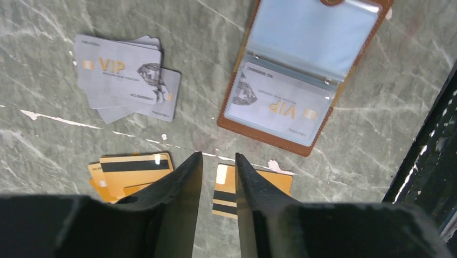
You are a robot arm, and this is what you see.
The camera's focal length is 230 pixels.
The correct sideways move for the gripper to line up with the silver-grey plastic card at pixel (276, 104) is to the right.
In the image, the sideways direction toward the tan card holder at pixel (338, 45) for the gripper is right.
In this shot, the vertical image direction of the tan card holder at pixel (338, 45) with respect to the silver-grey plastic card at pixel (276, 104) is up.
